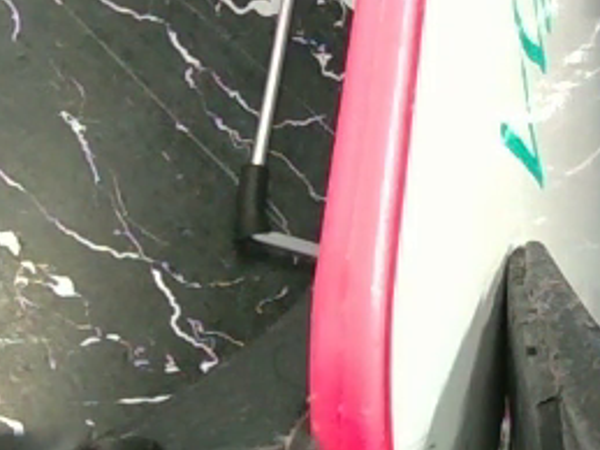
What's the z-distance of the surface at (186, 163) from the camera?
13.9 in
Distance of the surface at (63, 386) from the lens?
12.6 in
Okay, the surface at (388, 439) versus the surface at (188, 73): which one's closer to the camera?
the surface at (388, 439)
